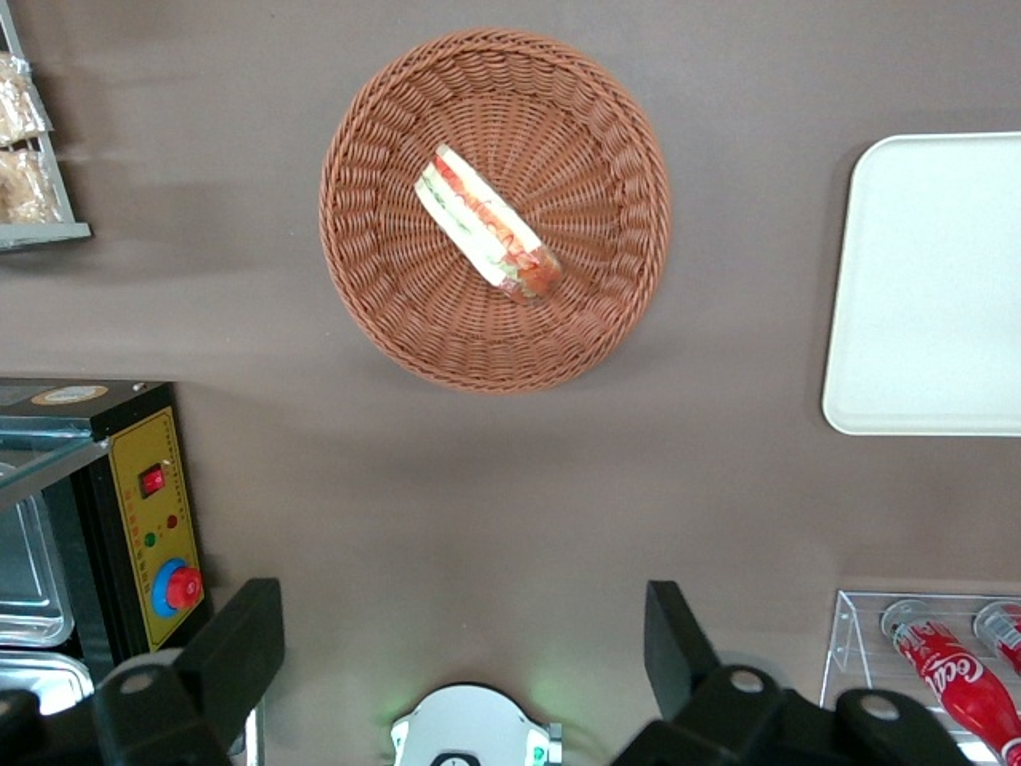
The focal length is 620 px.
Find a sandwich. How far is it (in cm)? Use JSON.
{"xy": [487, 222], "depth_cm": 46.7}
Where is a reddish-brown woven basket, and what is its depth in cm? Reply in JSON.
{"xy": [383, 288], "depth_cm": 56.9}
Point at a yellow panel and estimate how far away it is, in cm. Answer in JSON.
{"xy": [152, 535], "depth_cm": 59.3}
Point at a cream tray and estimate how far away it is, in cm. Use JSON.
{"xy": [934, 288], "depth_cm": 54.7}
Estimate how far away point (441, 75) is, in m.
0.500
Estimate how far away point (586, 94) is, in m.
0.494
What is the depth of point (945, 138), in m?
0.510
